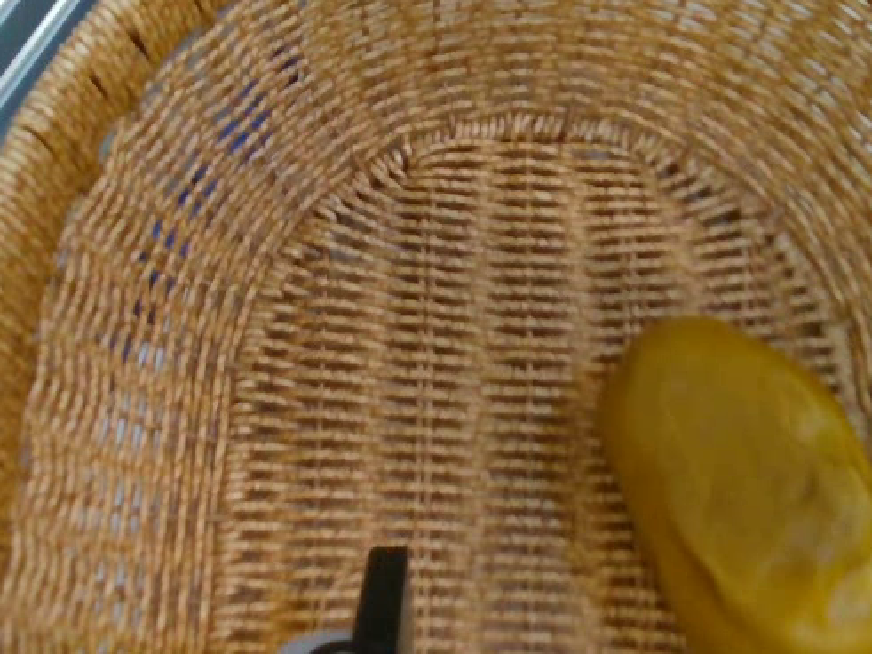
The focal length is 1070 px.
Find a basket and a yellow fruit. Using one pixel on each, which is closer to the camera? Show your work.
Basket: pixel (327, 231), depth ≈ 30.8 cm
Yellow fruit: pixel (746, 475), depth ≈ 23.0 cm
Depths: 23.0 < 30.8
Closer: yellow fruit
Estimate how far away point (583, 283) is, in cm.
30.7
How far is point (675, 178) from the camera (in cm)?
31.5
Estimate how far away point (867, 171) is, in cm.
30.0
